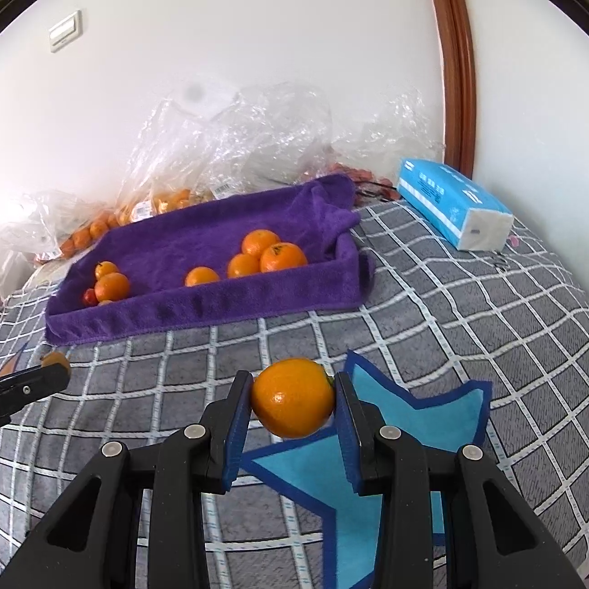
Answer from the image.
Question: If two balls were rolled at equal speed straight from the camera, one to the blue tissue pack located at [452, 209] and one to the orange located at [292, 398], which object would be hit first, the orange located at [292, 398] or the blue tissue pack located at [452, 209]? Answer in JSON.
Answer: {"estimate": "the orange"}

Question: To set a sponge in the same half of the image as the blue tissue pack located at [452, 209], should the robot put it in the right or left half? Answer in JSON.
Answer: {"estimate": "right"}

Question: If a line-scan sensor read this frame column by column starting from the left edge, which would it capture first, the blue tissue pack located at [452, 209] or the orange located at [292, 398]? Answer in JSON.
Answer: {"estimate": "the orange"}

